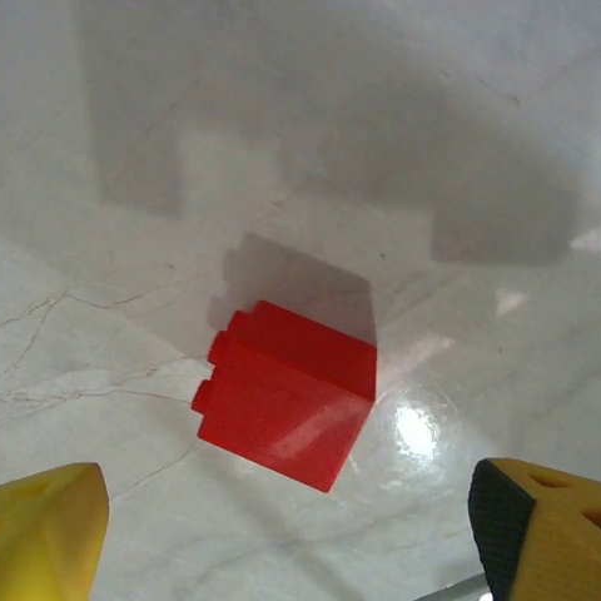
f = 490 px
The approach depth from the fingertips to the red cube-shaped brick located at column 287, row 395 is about 1.2 inches.
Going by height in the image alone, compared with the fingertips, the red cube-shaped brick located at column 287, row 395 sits higher.
